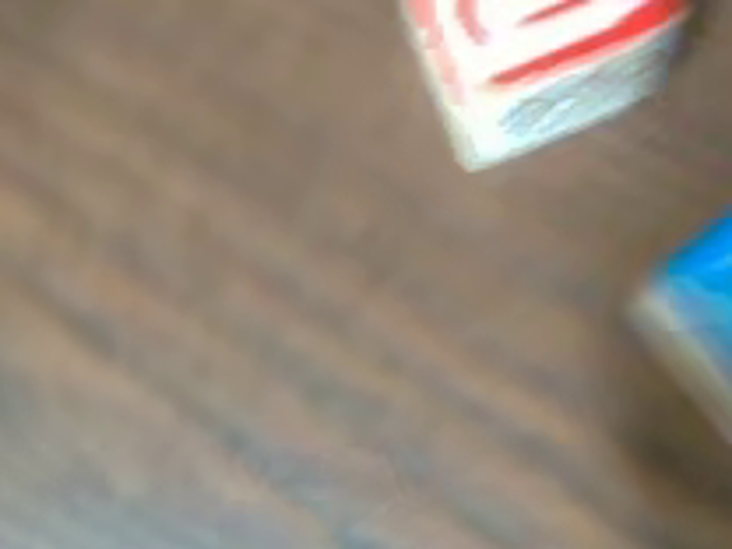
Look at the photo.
Q: From the camera's point of view, is the spot at (x=663, y=318) more than 0.08 m away?
A. Yes
B. No
A: A
Q: Along the viewing direction, how far away is the spot at (x=156, y=107)?
A. 0.428 m
B. 0.049 m
C. 0.207 m
D. 0.101 m
A: C
Q: how far away is the spot at (x=51, y=212) from the camera in this shot
A. 0.206 m
B. 0.107 m
C. 0.766 m
D. 0.397 m
A: A
